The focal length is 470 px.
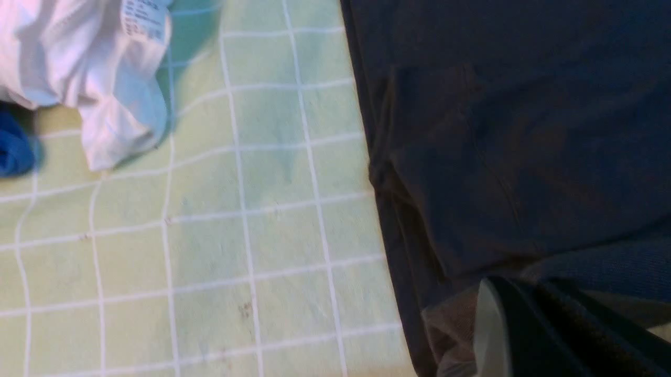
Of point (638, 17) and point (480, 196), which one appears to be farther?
point (638, 17)

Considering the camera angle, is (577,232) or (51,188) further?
(51,188)

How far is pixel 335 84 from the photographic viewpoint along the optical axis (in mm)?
320

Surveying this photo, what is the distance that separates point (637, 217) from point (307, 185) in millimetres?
195

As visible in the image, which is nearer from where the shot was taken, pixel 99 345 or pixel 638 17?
pixel 99 345

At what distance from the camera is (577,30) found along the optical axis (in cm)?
31.7

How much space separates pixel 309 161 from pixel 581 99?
17.8 cm

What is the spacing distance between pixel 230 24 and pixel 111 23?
0.237 feet

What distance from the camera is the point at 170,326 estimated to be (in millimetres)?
274

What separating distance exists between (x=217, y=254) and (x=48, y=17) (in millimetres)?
164

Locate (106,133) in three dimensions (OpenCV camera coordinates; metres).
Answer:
(-0.139, -0.037, 0.287)

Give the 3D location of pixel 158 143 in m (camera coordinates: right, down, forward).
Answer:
(-0.118, -0.034, 0.313)

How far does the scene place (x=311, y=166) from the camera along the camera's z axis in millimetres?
305

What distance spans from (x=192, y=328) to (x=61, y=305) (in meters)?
0.08

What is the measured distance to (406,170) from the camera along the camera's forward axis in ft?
0.97

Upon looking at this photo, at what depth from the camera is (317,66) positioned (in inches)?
12.72

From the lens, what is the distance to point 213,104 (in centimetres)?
30.3

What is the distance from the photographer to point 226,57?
309 millimetres

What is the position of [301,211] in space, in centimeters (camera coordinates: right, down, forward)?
(-2.2, 1.1, 29.6)

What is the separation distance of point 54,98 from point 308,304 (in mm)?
202

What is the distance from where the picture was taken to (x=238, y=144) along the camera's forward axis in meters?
0.29
